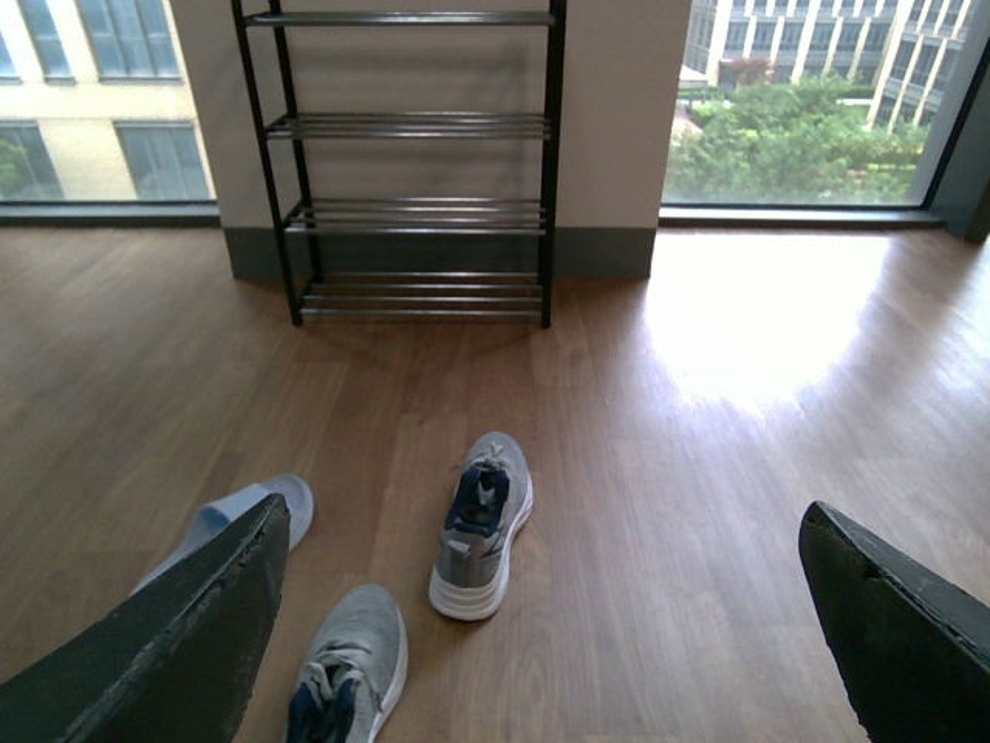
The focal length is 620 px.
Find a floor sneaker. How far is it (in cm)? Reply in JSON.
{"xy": [489, 511], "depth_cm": 62.9}
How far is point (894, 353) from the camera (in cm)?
113.1
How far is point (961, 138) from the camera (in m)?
1.57
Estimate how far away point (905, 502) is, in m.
0.81
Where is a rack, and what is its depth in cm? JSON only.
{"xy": [503, 294], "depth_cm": 130.5}
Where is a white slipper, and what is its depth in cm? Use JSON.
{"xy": [211, 519], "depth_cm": 69.9}
